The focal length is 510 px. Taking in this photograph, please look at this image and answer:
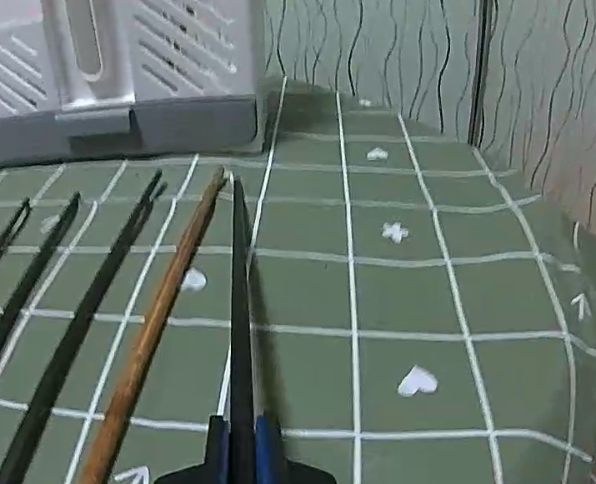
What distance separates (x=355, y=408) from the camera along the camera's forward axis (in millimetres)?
174

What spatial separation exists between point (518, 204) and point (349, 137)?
13.9 centimetres

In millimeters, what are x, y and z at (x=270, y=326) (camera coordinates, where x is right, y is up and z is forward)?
(-11, -35, 208)

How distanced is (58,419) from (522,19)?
0.599 metres

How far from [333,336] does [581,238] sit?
17.5 centimetres

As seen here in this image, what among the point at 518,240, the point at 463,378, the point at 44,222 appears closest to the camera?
the point at 463,378

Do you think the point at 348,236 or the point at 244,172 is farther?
the point at 244,172

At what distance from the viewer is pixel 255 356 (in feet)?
0.630

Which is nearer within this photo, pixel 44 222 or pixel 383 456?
pixel 383 456

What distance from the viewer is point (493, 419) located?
168mm

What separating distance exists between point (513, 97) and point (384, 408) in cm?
52.4

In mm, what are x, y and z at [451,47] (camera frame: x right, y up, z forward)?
(191, 241, 581)

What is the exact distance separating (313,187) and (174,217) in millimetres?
84

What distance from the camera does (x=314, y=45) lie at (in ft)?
2.077

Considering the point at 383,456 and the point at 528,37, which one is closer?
the point at 383,456

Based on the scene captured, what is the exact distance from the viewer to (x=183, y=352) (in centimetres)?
19.5

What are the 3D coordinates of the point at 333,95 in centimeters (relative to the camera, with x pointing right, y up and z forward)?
(3.3, 13.0, 44.3)

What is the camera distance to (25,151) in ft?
1.077

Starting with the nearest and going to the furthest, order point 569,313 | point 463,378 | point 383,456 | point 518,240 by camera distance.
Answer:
point 383,456 < point 463,378 < point 569,313 < point 518,240

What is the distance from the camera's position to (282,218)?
0.274m

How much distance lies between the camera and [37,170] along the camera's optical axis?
1.089ft

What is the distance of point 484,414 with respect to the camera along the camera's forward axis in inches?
6.72

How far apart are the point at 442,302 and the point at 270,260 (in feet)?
0.270
